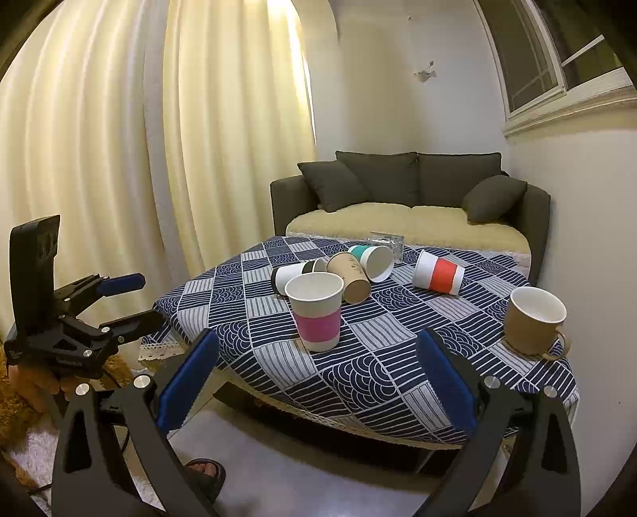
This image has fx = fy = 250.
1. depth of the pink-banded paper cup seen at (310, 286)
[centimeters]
About 32.4 centimeters.
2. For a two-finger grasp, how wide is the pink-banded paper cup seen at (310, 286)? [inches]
Around 2.3 inches, I'd say.
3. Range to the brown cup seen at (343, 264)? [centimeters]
The depth is 43.8 centimeters.
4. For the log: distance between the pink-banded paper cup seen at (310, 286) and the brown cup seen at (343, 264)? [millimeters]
About 130 millimeters, straight-line.
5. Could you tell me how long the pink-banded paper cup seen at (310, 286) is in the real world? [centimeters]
10.7 centimeters or so.
